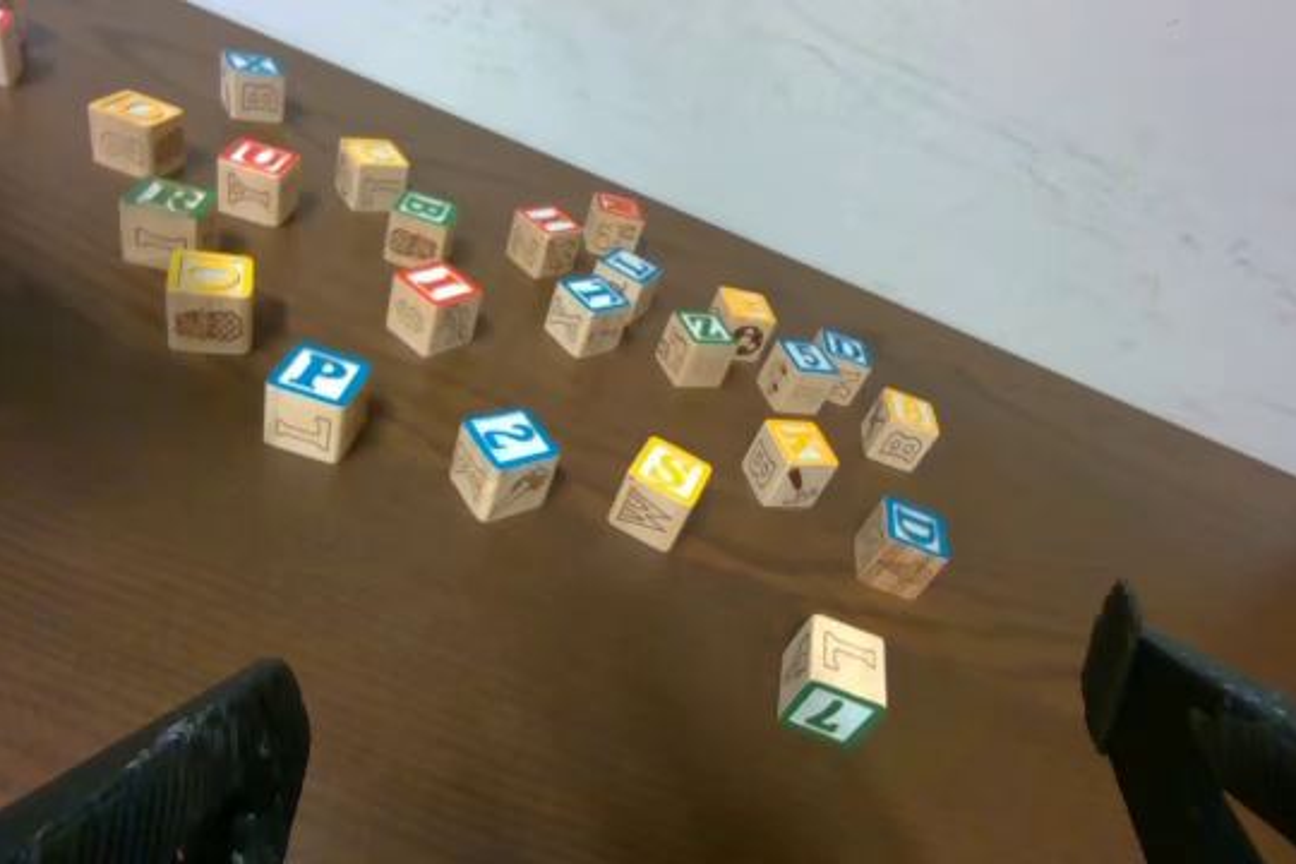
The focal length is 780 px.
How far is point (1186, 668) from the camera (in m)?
0.08
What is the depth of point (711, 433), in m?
0.40
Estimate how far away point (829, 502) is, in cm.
39.5
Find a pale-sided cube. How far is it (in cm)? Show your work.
Position in the image: (507, 452)
Edge pixels: (453, 475), (558, 449)
Apparent size = √((558 − 453)² + (475 − 449)²) = 108 px
Real size ≈ 4.3 cm
Depth = focal length × real size / apparent size = 780 × 4.3 / 108 = 31.1 cm
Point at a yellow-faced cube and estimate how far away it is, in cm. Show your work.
Position in the image: (668, 476)
Edge pixels: (636, 535), (683, 449)
Apparent size = √((683 − 636)² + (535 − 449)²) = 98 px
Real size ≈ 4.1 cm
Depth = focal length × real size / apparent size = 780 × 4.1 / 98 = 32.6 cm
